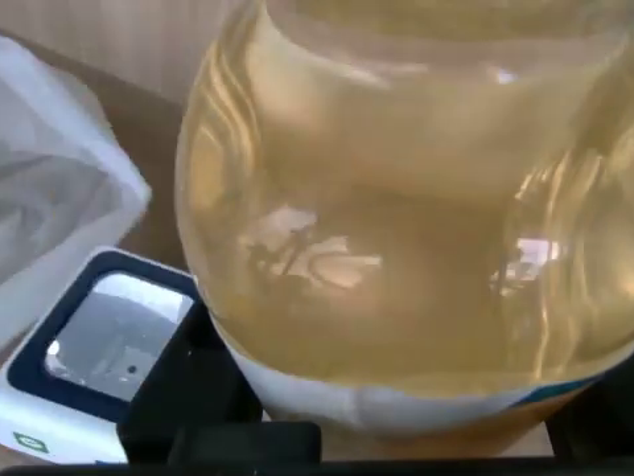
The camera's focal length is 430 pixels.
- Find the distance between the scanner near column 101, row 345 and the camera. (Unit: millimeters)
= 249
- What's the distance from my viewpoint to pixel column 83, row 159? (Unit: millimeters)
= 371
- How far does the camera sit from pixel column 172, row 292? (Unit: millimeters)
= 277
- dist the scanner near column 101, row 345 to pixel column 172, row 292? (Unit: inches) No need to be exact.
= 2
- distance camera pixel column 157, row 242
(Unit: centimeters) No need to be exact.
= 35
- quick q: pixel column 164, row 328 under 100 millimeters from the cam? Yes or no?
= no
